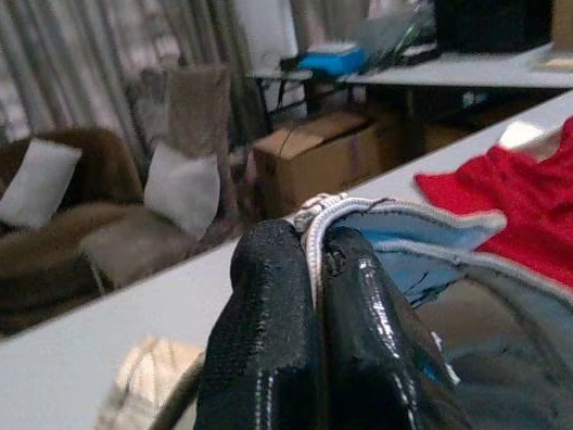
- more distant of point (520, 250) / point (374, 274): point (520, 250)
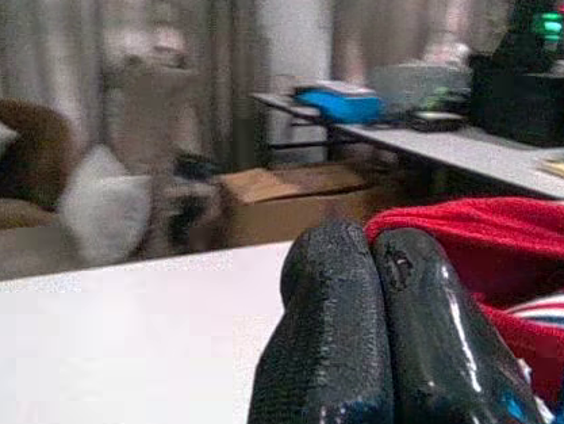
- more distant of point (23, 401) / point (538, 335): point (23, 401)
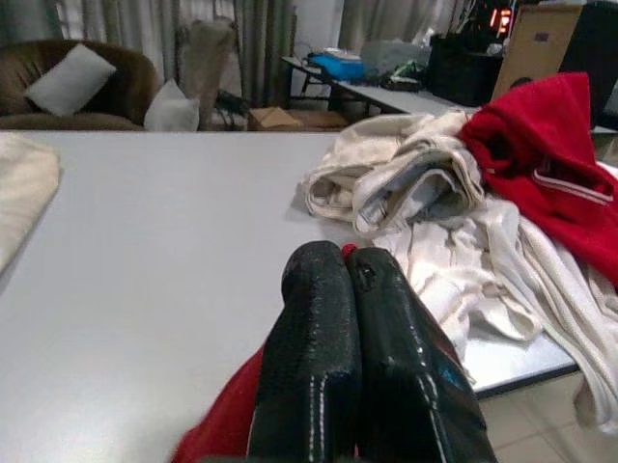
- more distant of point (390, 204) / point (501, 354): point (390, 204)
